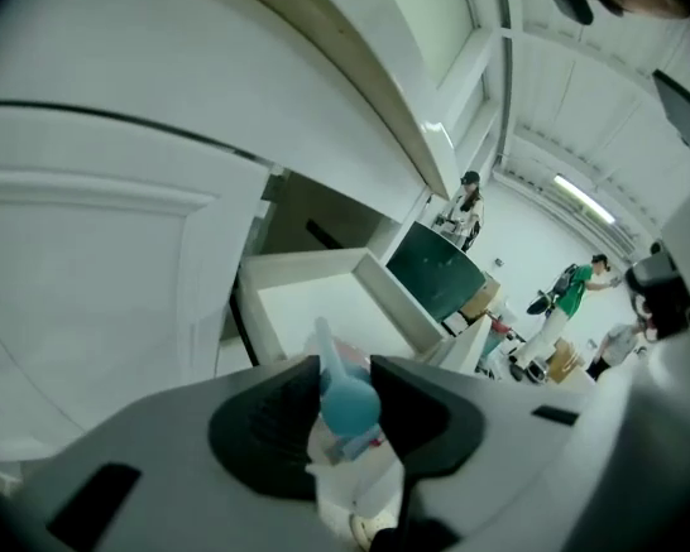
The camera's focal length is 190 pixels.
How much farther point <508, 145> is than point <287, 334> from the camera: 1793 millimeters.
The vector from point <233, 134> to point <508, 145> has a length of 3785 millimeters.
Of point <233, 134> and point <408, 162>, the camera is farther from point <408, 162>.
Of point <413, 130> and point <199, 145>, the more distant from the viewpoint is point <413, 130>.
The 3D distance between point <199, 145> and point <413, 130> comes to 189 millimeters.
